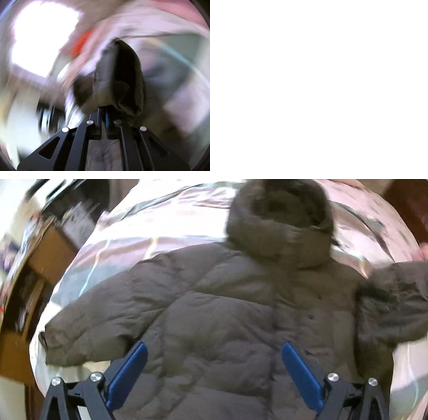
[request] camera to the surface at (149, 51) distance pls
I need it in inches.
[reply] 11.4 in
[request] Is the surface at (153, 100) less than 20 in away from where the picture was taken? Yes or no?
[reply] yes
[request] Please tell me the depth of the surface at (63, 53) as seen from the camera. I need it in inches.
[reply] 49.3 in
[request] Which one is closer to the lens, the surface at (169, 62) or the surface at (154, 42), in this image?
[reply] the surface at (169, 62)
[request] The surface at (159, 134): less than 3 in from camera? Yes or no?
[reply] no
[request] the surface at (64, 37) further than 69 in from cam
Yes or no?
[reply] no
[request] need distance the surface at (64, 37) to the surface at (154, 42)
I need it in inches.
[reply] 52.6 in
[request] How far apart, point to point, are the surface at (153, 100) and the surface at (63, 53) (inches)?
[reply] 59.4 in
